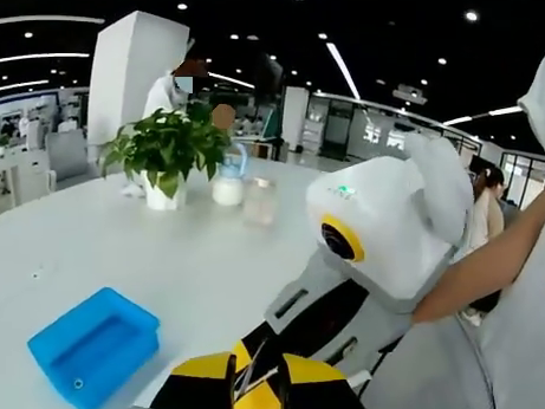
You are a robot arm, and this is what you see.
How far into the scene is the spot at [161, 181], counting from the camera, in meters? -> 0.639 meters.
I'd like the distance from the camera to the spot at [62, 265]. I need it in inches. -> 15.2 inches.
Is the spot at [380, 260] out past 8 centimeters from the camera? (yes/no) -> Yes.
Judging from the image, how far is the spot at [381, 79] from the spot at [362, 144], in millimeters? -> 1729 millimeters.
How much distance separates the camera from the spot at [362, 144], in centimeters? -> 581.9 centimeters.
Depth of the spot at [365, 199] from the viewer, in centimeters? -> 9.7 centimeters.
